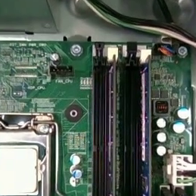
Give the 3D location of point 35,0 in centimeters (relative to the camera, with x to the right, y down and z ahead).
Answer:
(-3.5, -5.3, 17.0)

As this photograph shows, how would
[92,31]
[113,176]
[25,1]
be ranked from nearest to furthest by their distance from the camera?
[25,1] → [113,176] → [92,31]

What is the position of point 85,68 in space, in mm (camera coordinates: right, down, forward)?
(-8, -20, 208)

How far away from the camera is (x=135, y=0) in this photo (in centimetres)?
22.6

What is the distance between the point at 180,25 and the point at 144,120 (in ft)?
0.278

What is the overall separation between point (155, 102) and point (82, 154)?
60 millimetres

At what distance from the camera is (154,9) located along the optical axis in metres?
0.225

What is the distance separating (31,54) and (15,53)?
11 millimetres

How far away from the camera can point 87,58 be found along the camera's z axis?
0.209m

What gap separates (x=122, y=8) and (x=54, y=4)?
2.11 inches

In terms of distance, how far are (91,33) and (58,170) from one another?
0.100 m

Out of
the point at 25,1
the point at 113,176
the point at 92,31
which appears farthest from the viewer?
the point at 92,31

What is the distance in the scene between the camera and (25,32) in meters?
0.218

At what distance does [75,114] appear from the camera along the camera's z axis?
8.00 inches

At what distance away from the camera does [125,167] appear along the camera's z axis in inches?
7.68

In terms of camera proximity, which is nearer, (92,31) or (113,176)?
(113,176)

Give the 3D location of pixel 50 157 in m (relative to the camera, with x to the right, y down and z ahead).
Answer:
(-0.031, 0.039, 0.195)

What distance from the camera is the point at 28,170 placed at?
0.193 metres

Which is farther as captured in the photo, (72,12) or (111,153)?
(72,12)

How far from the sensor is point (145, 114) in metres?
0.180

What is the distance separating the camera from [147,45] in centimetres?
21.1

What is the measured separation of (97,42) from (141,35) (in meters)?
0.034

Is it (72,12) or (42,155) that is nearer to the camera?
(42,155)
